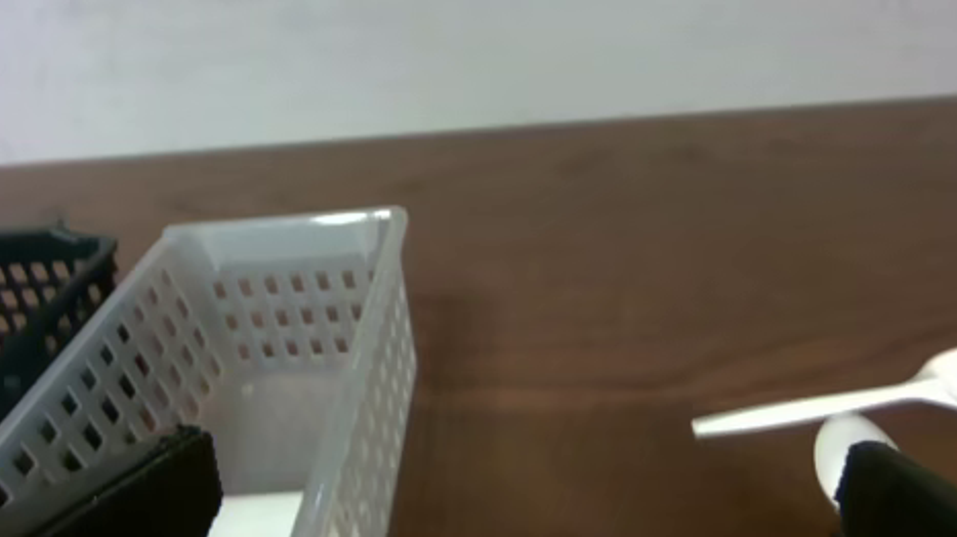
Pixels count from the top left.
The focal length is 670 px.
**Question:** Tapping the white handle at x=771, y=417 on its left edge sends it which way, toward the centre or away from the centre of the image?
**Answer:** Away from the centre

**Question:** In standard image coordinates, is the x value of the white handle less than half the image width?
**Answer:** No

